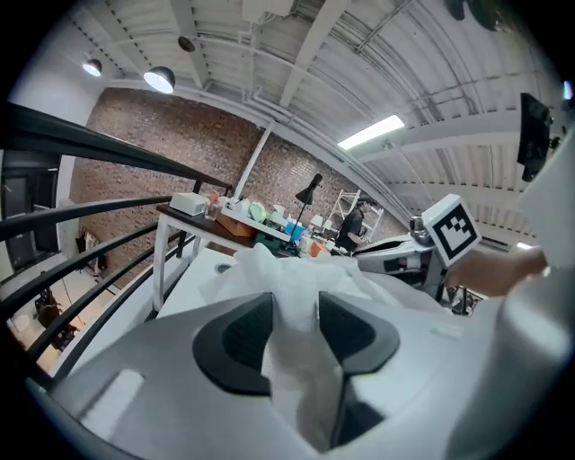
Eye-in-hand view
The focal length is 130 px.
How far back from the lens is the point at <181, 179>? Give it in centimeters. I'd say 223.2cm.
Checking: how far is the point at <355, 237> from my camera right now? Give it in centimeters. Looks like 165.8cm.
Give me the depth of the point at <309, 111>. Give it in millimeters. 2213mm.
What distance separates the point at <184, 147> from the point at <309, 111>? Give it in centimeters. Estimated: 261.0cm.
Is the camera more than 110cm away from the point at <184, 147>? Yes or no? yes
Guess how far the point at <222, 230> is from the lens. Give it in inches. Around 25.7in.
